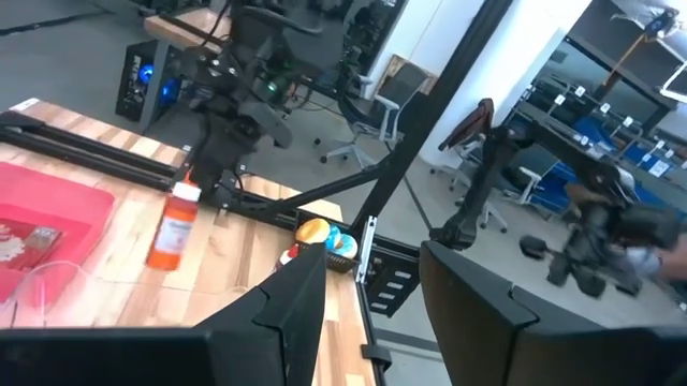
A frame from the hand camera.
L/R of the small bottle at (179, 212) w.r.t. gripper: Left
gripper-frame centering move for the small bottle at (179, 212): 190 millimetres to the left, 88 millimetres down
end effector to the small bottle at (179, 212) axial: 247 millimetres
